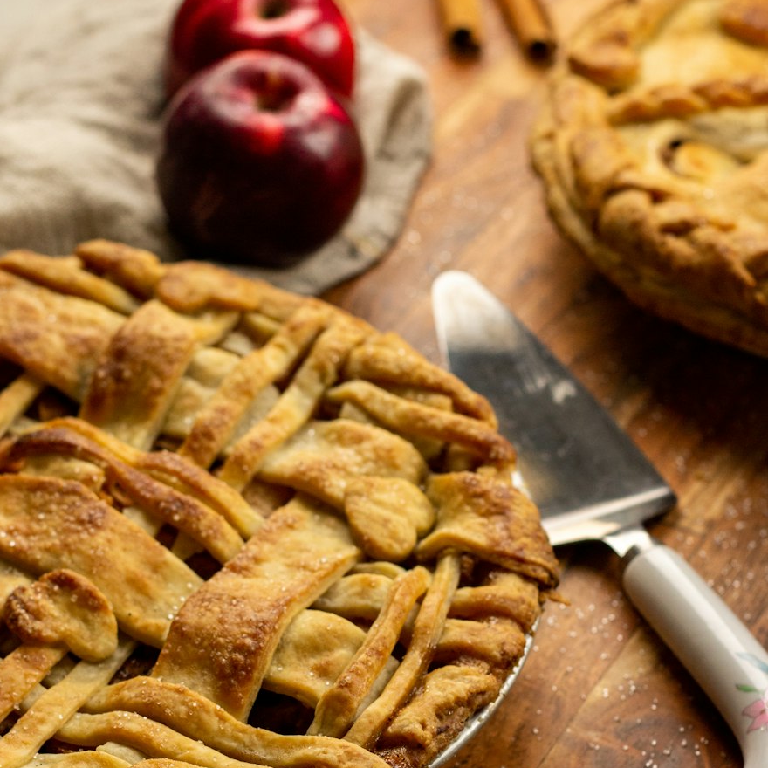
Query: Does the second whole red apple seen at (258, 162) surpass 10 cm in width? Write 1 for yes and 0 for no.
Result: 0
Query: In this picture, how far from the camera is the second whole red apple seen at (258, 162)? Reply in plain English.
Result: The second whole red apple seen at (258, 162) sits about 72.9 cm away.
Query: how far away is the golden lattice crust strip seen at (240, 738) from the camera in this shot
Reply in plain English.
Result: I'd estimate 55.6 cm.
